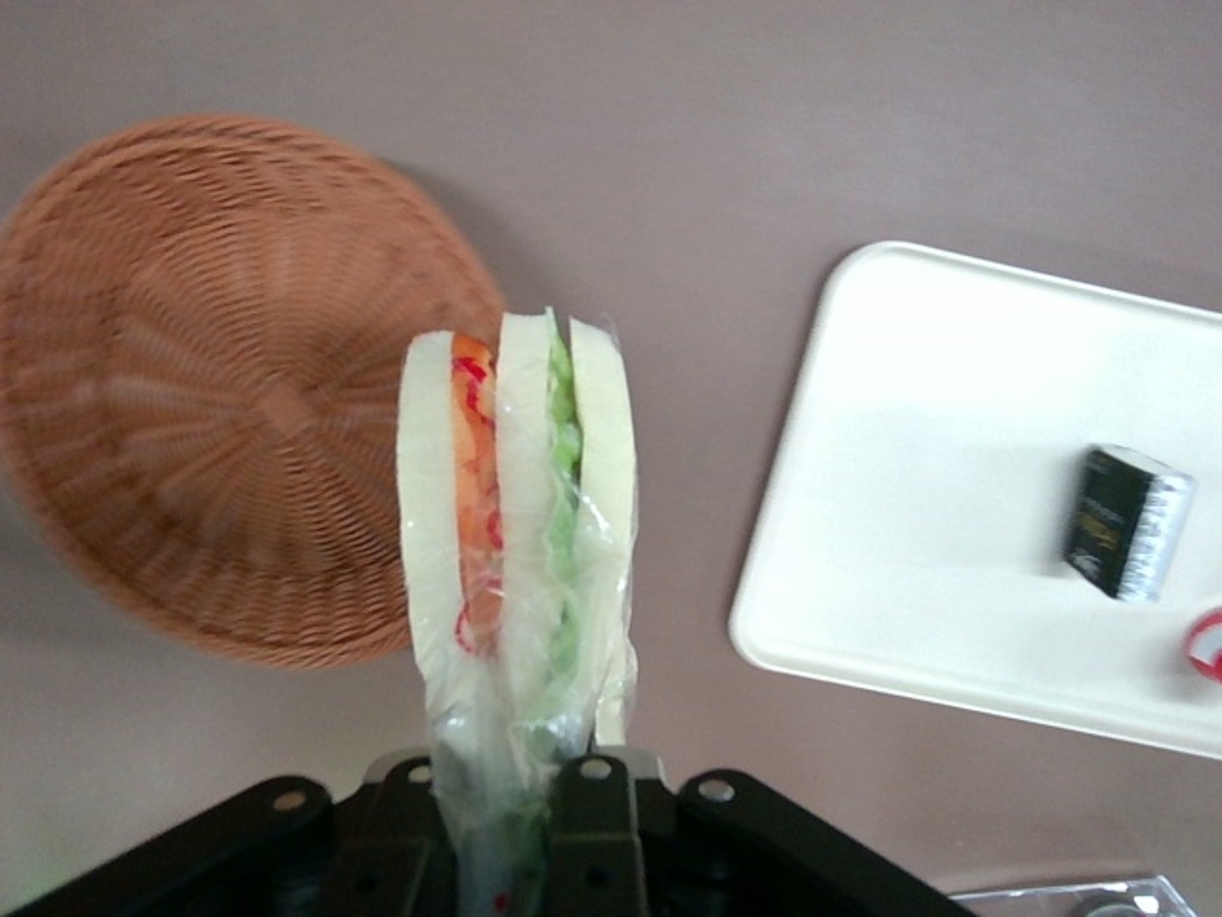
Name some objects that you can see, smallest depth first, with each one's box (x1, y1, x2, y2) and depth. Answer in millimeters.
- small black box: [1064, 445, 1195, 602]; 388 mm
- brown wicker basket: [0, 117, 502, 667]; 413 mm
- white tray: [731, 243, 1222, 757]; 426 mm

